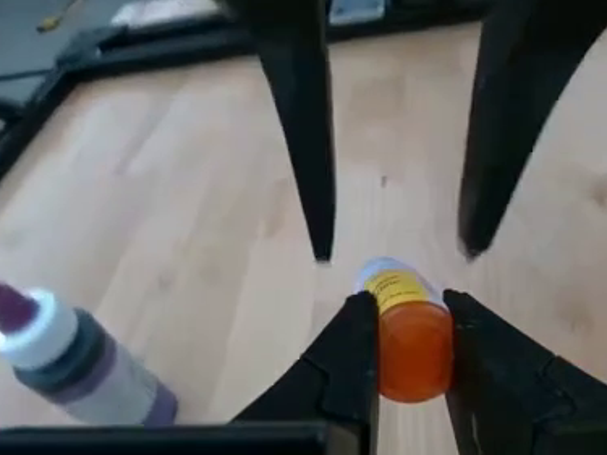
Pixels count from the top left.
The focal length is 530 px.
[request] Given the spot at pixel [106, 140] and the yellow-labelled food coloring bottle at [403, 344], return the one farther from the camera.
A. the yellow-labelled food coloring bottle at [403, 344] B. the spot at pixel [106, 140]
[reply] B.
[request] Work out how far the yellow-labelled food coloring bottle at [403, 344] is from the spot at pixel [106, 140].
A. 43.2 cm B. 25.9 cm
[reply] A.
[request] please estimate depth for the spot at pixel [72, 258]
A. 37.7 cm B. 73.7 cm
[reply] A.
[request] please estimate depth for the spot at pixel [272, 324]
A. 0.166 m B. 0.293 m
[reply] B.
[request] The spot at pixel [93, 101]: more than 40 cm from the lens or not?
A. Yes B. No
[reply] A.
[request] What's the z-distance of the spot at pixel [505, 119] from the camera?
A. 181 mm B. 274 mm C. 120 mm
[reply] C.
